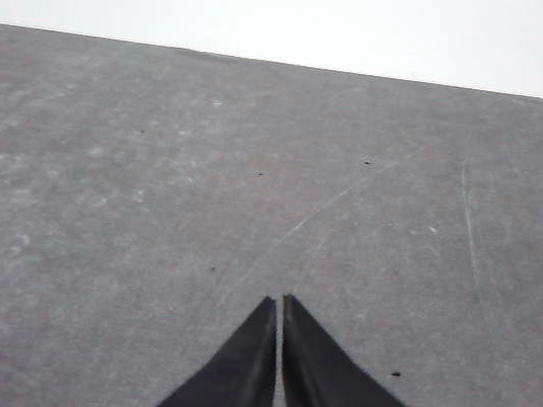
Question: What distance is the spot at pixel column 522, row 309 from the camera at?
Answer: 30.3 cm

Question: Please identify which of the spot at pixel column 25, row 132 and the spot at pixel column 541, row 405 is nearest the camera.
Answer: The spot at pixel column 541, row 405

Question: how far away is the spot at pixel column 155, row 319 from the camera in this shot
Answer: 26.3 cm

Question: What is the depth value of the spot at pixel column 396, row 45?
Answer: 65.9 cm

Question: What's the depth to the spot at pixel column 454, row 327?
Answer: 28.2 cm

